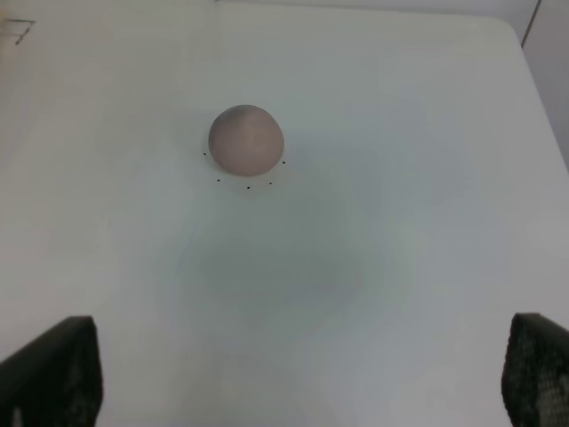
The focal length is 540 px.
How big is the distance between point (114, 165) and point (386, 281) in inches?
10.70

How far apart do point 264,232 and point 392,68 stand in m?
0.281

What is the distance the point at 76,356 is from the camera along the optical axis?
0.344 ft

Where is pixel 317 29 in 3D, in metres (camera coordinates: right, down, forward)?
(0.039, -0.228, 0.674)

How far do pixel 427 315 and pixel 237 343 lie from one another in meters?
0.145

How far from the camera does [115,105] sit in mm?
569

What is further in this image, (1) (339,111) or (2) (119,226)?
(1) (339,111)

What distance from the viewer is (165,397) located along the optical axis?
1.211 ft

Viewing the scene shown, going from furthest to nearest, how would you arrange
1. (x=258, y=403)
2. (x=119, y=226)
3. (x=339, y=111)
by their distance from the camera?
(x=339, y=111) > (x=119, y=226) > (x=258, y=403)

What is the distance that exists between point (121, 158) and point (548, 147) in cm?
41.8

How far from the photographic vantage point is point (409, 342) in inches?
15.77

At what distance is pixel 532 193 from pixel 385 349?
22.1 cm

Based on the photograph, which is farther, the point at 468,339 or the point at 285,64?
the point at 285,64

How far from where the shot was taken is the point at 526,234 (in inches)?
18.51

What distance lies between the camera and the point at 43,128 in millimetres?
542

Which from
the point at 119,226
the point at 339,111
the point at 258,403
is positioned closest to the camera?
the point at 258,403

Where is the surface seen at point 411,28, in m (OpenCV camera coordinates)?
(0.155, -0.232, 0.680)

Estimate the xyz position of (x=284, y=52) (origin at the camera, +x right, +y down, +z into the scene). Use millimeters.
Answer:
(-3, -191, 641)

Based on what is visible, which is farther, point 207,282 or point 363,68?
point 363,68

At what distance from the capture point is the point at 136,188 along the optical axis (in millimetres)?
493

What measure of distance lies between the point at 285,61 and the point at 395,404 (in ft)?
1.335

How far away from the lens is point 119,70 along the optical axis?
1.995 feet

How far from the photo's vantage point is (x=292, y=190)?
0.496 m
